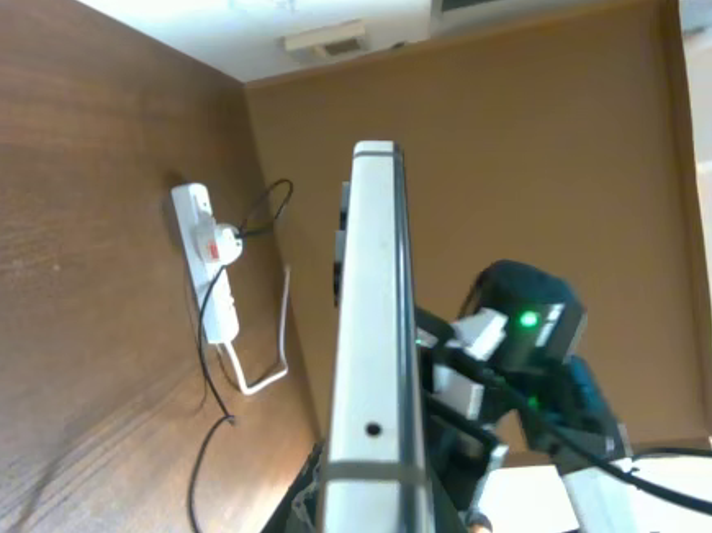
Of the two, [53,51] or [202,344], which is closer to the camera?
[53,51]

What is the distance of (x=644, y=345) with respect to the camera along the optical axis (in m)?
0.984

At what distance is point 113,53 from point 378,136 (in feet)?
1.765

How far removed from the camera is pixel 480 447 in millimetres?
313

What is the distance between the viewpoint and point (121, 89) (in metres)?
0.601

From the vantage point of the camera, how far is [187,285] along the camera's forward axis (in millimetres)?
668

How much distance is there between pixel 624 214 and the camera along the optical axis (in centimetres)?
96.4

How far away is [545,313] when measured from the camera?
339 millimetres

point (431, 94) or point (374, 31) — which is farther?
point (431, 94)

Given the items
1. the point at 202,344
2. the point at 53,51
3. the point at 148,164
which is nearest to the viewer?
the point at 53,51

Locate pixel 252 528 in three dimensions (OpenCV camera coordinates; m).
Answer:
(-0.142, 0.364, 0.730)

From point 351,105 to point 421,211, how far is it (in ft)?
0.811

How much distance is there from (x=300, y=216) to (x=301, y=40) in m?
0.368

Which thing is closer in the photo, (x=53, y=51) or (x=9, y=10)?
(x=9, y=10)

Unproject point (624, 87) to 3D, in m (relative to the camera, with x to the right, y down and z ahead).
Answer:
(0.487, -0.325, 0.944)

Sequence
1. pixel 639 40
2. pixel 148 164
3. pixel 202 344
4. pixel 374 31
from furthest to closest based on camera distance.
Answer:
pixel 639 40 → pixel 374 31 → pixel 202 344 → pixel 148 164

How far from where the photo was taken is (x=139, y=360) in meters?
0.539

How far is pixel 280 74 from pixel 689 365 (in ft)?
3.166

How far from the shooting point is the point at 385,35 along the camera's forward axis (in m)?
0.904

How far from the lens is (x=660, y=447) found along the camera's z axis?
3.243ft

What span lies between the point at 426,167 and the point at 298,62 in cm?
30.3

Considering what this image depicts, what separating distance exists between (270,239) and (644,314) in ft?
2.394

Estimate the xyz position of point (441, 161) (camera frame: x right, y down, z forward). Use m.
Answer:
(0.164, -0.201, 1.016)
